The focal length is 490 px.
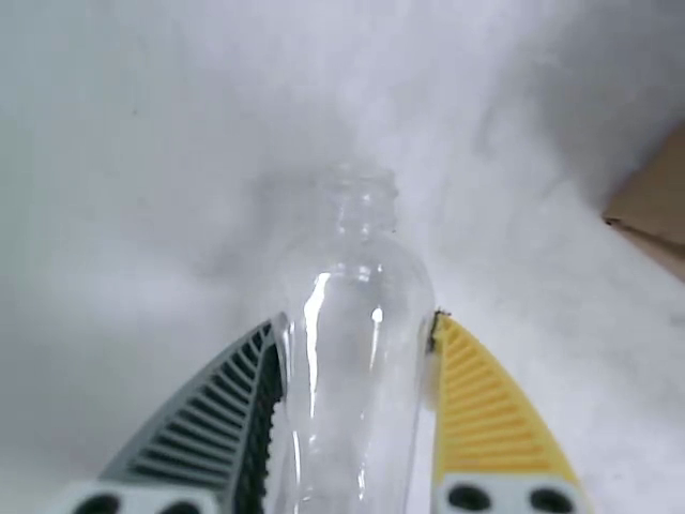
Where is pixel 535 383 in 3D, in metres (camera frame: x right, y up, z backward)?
(0.061, -0.040, -0.148)

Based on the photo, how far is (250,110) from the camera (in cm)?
11.9

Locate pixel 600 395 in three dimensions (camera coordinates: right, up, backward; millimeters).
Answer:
(81, -43, -149)

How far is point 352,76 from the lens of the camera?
0.116m

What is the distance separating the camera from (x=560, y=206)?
0.128m

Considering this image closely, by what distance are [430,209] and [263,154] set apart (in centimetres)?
4.6

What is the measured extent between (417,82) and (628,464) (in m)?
0.138

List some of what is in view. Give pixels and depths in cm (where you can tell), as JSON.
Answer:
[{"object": "open bottle", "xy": [353, 353]}, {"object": "white table", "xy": [162, 161], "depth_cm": 12.4}, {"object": "box", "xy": [655, 210]}]

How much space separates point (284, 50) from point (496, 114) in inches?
2.09

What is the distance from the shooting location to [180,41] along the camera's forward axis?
113mm

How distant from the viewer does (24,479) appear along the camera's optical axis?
16.7 cm

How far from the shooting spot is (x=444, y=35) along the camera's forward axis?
0.367 ft

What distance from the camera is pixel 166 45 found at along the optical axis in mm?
113

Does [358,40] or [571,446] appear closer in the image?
[358,40]

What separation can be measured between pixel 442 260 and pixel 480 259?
1.0 cm

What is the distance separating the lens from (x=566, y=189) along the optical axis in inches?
4.95

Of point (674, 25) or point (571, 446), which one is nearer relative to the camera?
point (674, 25)
